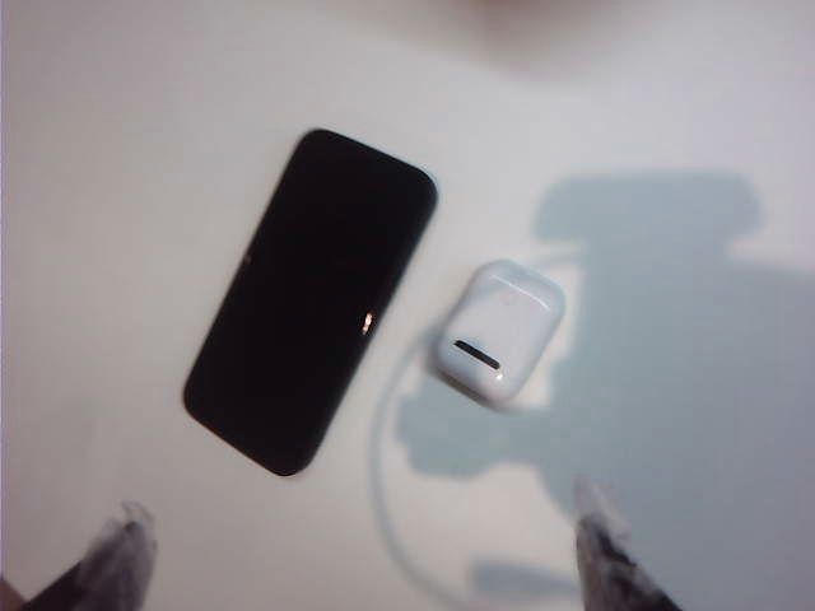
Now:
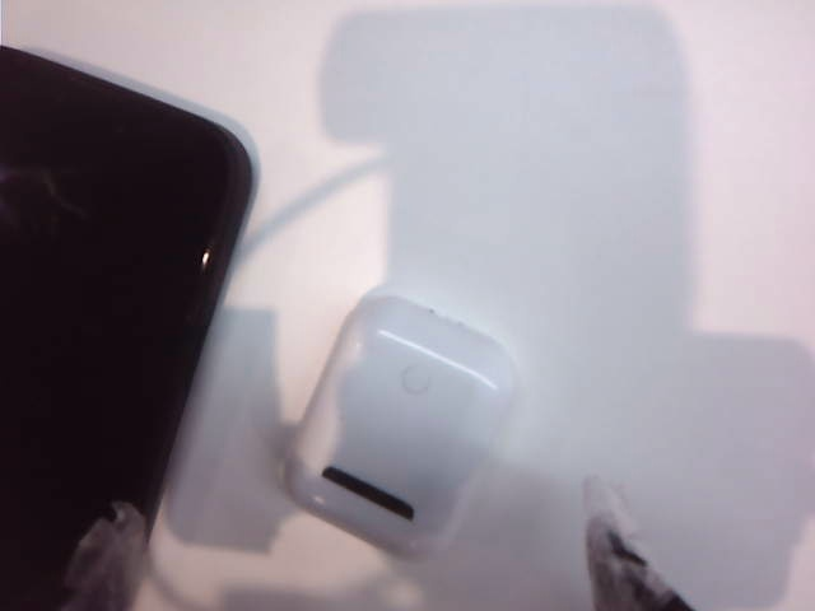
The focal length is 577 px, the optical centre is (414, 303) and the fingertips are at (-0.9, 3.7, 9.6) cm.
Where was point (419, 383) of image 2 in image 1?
[510, 301]
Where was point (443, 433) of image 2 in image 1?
[519, 328]
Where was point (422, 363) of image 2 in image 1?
[513, 292]
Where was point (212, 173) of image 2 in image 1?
[417, 194]
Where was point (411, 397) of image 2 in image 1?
[504, 307]
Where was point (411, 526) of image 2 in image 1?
[497, 373]
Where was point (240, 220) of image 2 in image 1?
[426, 220]
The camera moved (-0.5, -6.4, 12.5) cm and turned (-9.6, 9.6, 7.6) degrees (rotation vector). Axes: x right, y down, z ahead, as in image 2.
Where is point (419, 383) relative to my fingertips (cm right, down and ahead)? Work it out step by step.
Match in image 1: (510, 301)
Lens distortion: small
Without the rotation = (510, 301) rotated by (9.6, -9.6, -7.6) degrees = (406, 198)
Shift in y = 198 - 383 = -185 px
Pixels from centre = 198 - 303 = -105 px
Depth = (focal length × move down - pixels from centre × move ahead) / shift = (577 × (-6.4) - (-105) × 12.5) / (-185) = (-3692.8 - (-1312.5)) / (-185) = -2380.3 / (-185) = 12.9 cm
Right of the camera = (x - centre x) × depth / focal length = (419 - 414) × 12.9 / 577 = 0.1 cm
Down from the camera = (y - centre y) × depth / focal length = (383 - 303) × 12.9 / 577 = 1.8 cm
Offset = (right, down, depth) - fingertips = (0.1, 1.8, 12.9) - (-0.9, 3.7, 9.6) = (1.0, -1.9, 3.3) cm
Would closing now pinch that exact spot? no
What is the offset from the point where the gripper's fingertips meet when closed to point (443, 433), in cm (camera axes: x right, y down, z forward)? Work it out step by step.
Match in image 1: (519, 328)
Lens distortion: small
Without the rotation = (519, 328) rotated by (9.6, -9.6, -7.6) degrees = (418, 224)
Shift in y = 224 - 433 = -209 px
Pixels from centre = 224 - 303 = -79 px
Depth = (focal length × move down - pixels from centre × move ahead) / shift = (577 × (-6.4) - (-79) × 12.5) / (-209) = (-3692.8 - (-987.5)) / (-209) = -2705.3 / (-209) = 12.9 cm
Right of the camera = (x - centre x) × depth / focal length = (443 - 414) × 12.9 / 577 = 0.6 cm
Down from the camera = (y - centre y) × depth / focal length = (433 - 303) × 12.9 / 577 = 2.9 cm
Offset = (right, down, depth) - fingertips = (0.6, 2.9, 12.9) - (-0.9, 3.7, 9.6) = (1.5, -0.8, 3.3) cm
Would closing now pinch that exact spot? no
